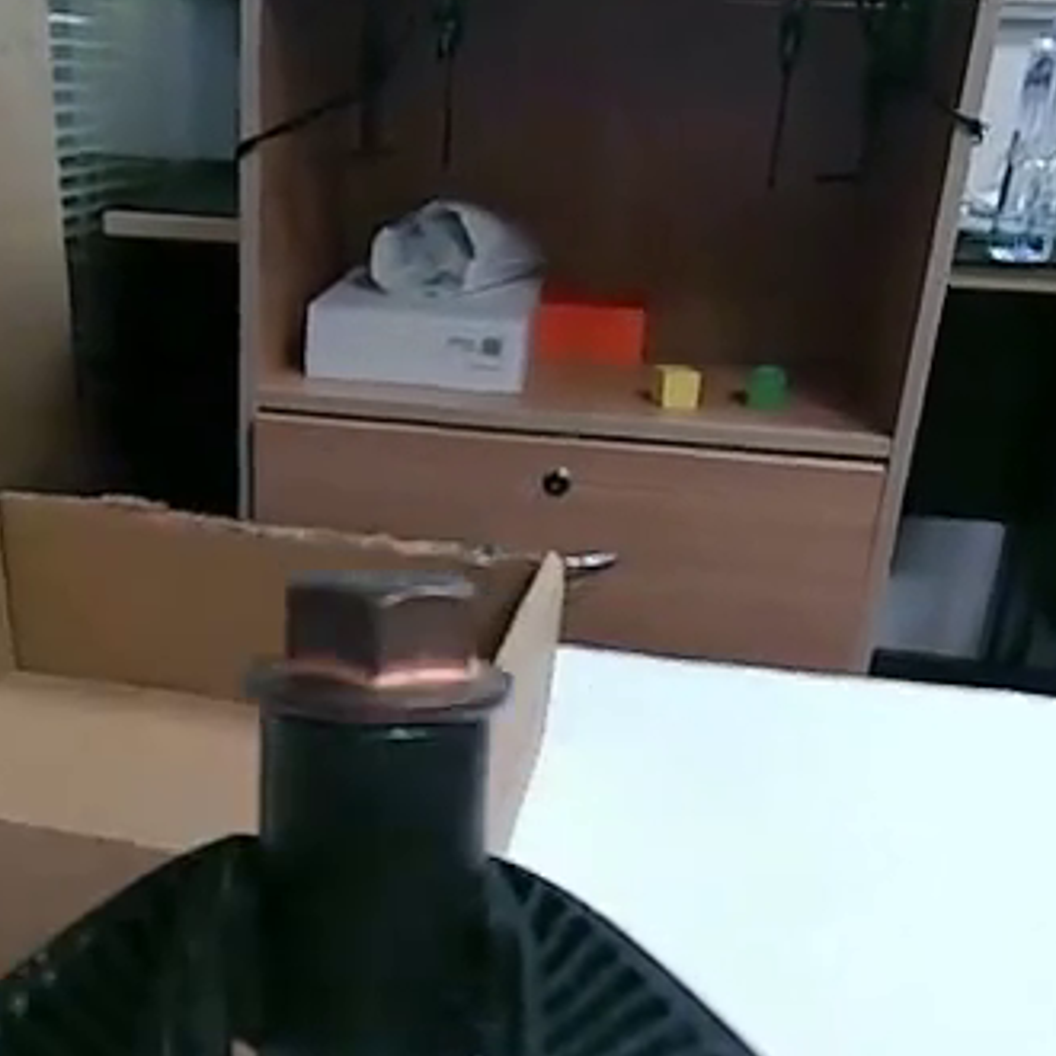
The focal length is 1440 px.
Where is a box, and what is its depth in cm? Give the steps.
Location: (376, 337)
Endpoints: (309, 326), (529, 339)
Size in the image = √((529 - 309)² + (339 - 326)²) = 220 px
Actual size ≈ 19.5 cm
Depth = focal length × actual size / size in the image = 1440 × 19.5 / 220 = 127.6 cm
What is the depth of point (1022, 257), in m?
1.495
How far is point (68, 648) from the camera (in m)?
0.396
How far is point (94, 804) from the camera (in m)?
0.336
